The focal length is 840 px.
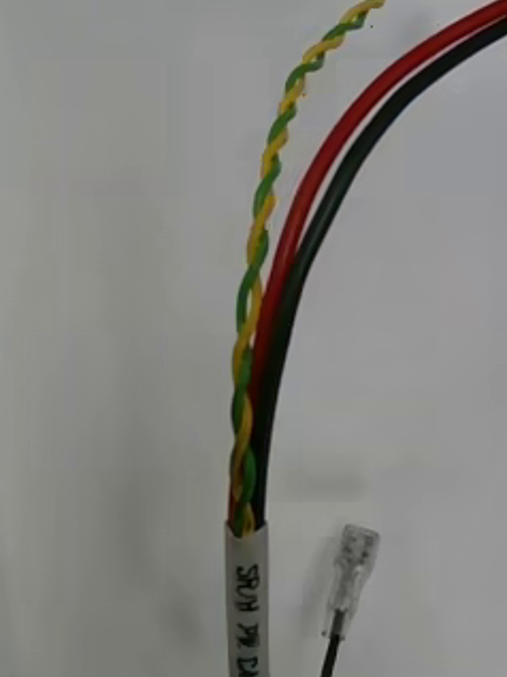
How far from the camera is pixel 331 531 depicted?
17.9 cm

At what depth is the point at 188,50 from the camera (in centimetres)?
15.1

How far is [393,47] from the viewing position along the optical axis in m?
0.15

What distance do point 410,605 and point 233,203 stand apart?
0.312 ft

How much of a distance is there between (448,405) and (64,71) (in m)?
0.10

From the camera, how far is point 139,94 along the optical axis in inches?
6.04

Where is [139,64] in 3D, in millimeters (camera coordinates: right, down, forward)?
(-21, -50, 152)

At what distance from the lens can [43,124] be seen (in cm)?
15.6

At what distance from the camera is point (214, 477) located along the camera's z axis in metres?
0.18

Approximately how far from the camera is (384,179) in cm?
15.6

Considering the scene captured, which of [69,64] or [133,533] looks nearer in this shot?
[69,64]

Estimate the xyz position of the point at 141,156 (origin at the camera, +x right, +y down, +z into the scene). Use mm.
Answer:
(-21, -34, 157)

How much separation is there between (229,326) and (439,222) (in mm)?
45

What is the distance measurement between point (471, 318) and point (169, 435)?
6.5cm

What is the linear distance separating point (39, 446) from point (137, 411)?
23mm

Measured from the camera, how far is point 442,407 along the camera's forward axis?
0.17 meters

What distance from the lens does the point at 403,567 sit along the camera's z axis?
180 mm

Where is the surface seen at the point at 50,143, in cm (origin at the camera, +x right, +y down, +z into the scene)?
(-3.8, -3.7, 15.7)

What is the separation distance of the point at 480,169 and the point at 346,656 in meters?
0.11

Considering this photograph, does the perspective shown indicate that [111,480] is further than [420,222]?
Yes

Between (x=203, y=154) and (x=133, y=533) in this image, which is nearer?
(x=203, y=154)
